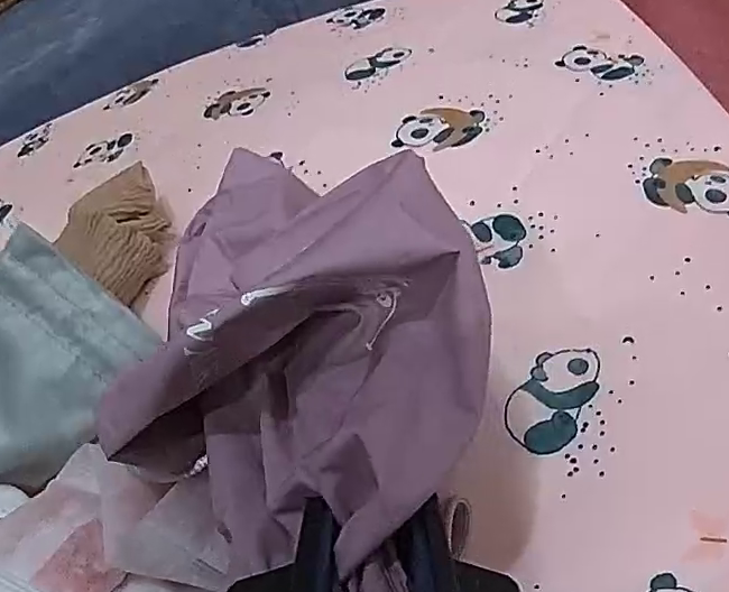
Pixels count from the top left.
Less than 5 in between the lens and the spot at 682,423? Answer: Nope.
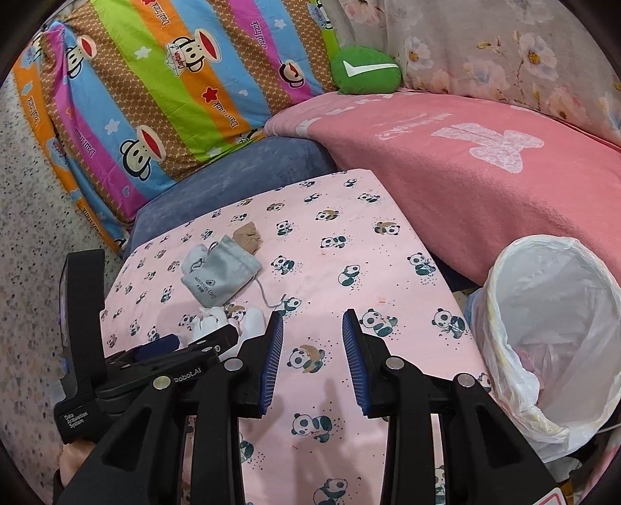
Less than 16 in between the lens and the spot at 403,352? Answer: Yep.
